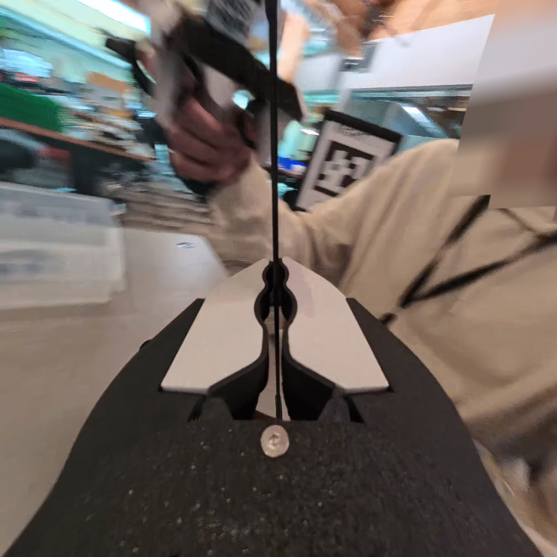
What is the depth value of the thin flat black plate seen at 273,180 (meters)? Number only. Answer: 0.112
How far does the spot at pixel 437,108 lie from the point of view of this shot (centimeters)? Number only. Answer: 356.3
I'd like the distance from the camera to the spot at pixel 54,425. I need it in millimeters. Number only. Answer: 216
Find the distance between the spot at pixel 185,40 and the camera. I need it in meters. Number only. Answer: 0.125
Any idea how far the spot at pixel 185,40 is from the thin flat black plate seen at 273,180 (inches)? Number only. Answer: 3.7
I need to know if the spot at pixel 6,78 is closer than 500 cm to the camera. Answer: Yes
